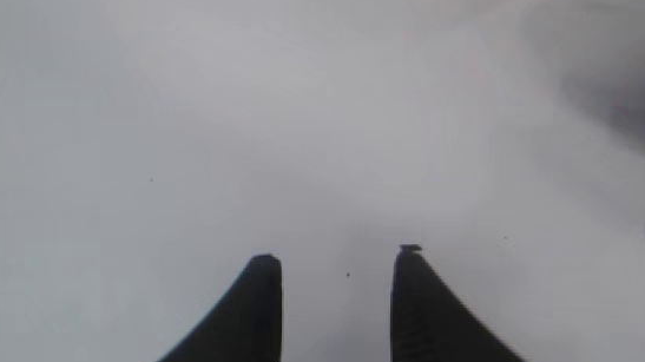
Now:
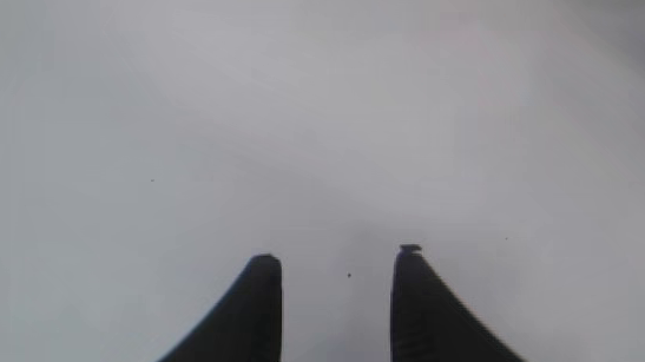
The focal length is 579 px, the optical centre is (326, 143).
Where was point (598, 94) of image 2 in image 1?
[598, 94]
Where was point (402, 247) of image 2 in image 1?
[402, 247]
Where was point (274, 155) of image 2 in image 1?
[273, 155]
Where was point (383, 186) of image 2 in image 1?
[383, 186]
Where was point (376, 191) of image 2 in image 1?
[376, 191]
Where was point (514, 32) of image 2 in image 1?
[514, 31]
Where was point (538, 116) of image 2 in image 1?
[537, 115]
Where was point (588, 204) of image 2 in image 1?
[588, 204]
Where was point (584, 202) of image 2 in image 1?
[584, 201]
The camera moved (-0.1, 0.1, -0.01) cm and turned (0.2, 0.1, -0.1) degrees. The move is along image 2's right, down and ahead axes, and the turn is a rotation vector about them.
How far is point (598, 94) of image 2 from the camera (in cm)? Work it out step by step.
Match in image 1: (598, 94)
Lens distortion: small
With the camera's turn undone = (598, 94) rotated by (-0.2, -0.1, 0.1) degrees = (597, 97)
Disparity in y = 97 - 94 = 3 px, too small to triangulate
Estimated depth ~ 30.8 cm
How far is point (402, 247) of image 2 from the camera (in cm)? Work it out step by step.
Match in image 1: (402, 247)
Lens distortion: small
With the camera's turn undone = (402, 247) rotated by (-0.2, -0.1, 0.1) degrees = (401, 249)
Disparity in y = 249 - 247 = 2 px, too small to triangulate
Estimated depth ~ 30.6 cm
